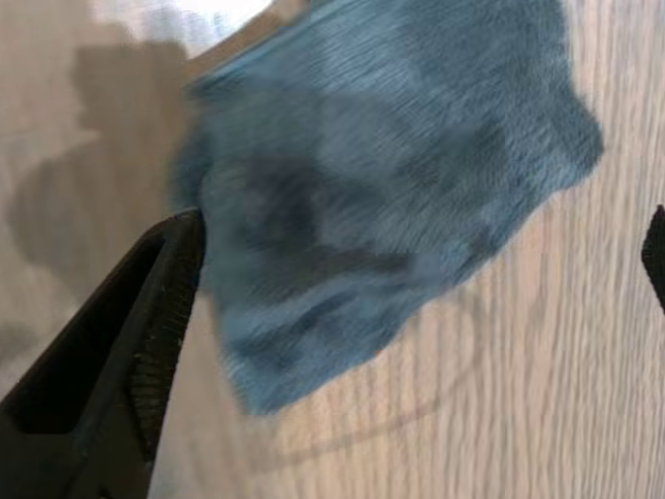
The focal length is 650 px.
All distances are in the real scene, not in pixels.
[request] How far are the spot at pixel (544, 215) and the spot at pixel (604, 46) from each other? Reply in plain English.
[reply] 6.8 cm
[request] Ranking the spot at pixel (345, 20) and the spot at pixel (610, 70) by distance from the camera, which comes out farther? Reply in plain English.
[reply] The spot at pixel (610, 70) lies farther out.
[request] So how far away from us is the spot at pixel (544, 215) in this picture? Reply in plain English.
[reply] 26.0 cm from the camera.
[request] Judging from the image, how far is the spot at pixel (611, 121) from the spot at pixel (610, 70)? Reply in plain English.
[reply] I get 2.1 cm.
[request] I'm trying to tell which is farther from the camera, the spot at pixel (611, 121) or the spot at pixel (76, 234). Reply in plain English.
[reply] The spot at pixel (611, 121) is the more distant one.
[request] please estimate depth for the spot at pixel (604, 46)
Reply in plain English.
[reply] Depth: 23.9 cm.
